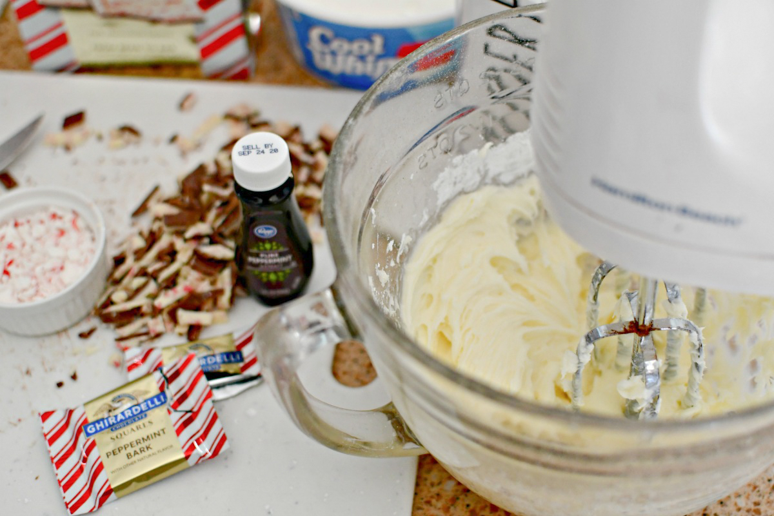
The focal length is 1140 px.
the depth at the peppermint extract bottle? Use millimetres. Leave out the unit.
=> 545
Give me a length estimate for the peppermint extract bottle. Use millimetres. Leave out the unit.
=> 83
